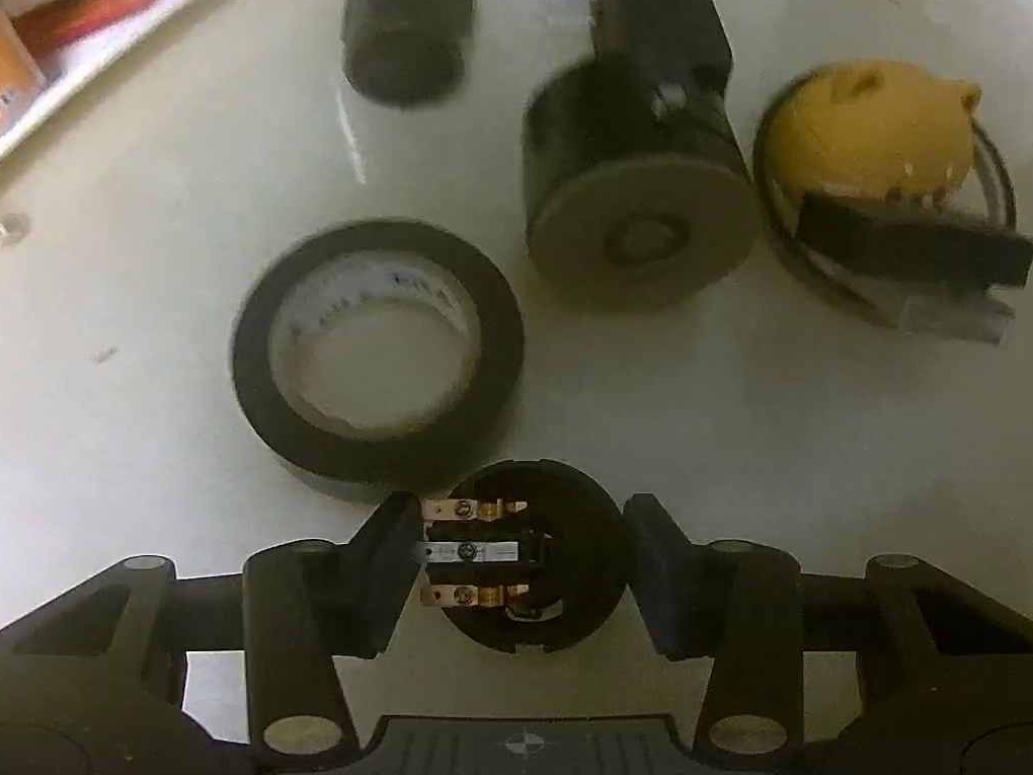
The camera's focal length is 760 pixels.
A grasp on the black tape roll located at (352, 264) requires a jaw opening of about 2.8 in.
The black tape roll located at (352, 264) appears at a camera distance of 7.6 in.
